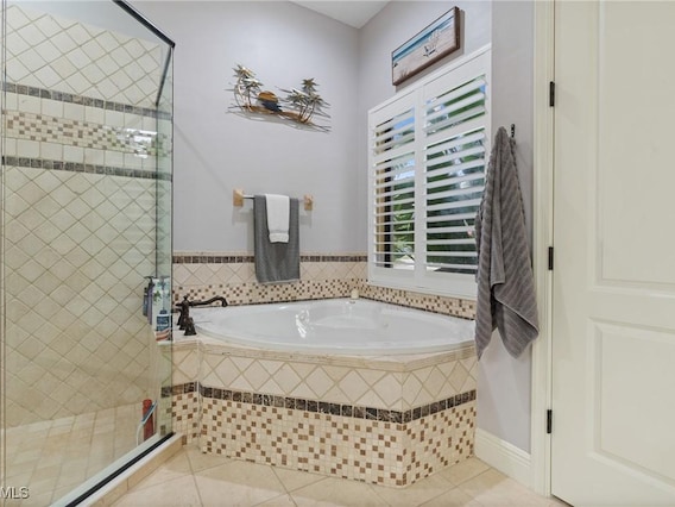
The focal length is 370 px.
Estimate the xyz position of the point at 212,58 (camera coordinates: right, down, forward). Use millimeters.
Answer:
(-935, -1445, 2743)

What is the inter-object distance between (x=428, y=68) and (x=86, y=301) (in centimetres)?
255

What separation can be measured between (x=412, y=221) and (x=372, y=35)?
5.69ft

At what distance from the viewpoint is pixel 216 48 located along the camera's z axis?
109 inches

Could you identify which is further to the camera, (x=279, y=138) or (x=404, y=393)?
(x=279, y=138)

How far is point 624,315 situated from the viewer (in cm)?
131

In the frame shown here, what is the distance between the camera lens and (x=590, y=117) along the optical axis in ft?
4.63

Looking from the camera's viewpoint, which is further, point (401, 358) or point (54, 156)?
point (54, 156)

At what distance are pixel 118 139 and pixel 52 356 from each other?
1.22 meters

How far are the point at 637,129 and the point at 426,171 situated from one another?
4.37 ft

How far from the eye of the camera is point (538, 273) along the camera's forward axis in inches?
60.9

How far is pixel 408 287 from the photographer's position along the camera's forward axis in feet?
8.88

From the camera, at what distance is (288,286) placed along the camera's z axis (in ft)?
9.78

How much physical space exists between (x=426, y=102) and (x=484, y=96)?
1.63 feet

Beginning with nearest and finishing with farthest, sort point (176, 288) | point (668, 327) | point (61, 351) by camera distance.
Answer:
point (668, 327) < point (61, 351) < point (176, 288)

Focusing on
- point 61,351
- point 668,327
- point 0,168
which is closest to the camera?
point 668,327

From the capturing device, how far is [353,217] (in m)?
3.32

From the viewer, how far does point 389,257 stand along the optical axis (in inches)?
117

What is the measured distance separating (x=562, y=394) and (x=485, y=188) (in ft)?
2.89

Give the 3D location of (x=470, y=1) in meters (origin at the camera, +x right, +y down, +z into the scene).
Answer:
(0.80, -1.52, 2.27)

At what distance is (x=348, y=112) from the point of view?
3317 mm

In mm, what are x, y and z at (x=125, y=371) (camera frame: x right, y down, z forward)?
(-1172, 652, 2021)
